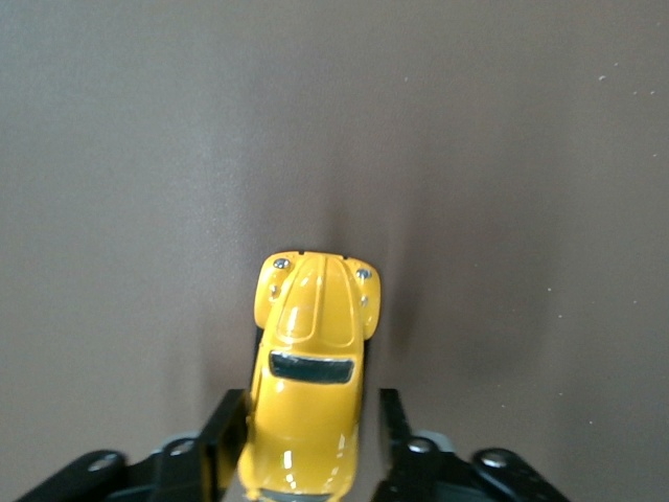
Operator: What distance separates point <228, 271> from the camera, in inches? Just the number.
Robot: 6.6
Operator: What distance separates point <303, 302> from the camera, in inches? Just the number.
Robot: 5.8
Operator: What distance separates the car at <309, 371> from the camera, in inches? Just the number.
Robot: 5.6
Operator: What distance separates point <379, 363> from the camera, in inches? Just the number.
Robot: 6.8
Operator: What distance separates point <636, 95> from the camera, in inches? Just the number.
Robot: 6.7
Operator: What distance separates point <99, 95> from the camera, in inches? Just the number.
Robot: 6.2
